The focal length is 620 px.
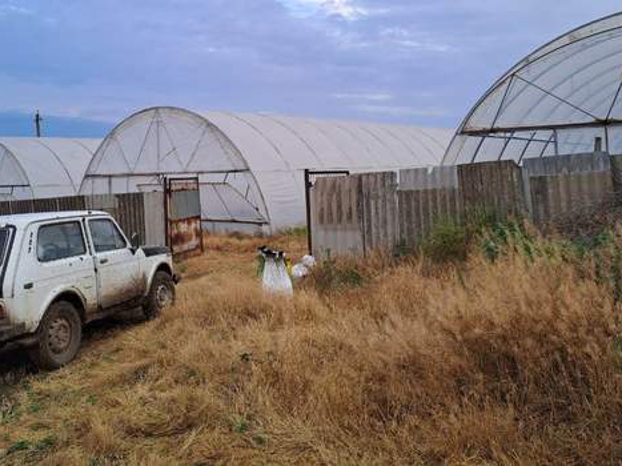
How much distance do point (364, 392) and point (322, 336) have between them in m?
1.37

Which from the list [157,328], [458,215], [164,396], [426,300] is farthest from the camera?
[458,215]

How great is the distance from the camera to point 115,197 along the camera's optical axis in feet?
52.2

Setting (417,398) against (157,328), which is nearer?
(417,398)

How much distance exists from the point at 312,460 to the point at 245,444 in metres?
0.57

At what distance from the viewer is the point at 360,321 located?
6.28 meters

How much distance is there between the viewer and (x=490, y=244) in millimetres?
7604

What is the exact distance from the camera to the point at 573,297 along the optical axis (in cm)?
461

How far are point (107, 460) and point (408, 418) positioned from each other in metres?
2.11

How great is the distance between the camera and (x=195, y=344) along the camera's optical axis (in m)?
6.37

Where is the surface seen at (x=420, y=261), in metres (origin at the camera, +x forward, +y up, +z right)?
(8.75, -0.40, 1.52)

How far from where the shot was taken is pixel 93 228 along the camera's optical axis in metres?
8.31

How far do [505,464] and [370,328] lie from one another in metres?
2.45

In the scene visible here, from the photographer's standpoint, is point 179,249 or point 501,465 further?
point 179,249

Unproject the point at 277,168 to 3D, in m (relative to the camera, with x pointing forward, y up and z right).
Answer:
(19.49, 2.03, -1.05)

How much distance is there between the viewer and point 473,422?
3.95m

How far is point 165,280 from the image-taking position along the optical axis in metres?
9.67

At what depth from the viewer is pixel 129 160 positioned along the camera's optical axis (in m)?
21.1

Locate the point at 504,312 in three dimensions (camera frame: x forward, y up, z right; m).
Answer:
(4.79, -0.60, 1.46)

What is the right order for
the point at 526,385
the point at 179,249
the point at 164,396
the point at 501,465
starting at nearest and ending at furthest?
1. the point at 501,465
2. the point at 526,385
3. the point at 164,396
4. the point at 179,249

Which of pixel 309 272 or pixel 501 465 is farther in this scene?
pixel 309 272

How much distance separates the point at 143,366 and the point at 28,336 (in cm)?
135

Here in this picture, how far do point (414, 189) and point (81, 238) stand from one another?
17.9ft
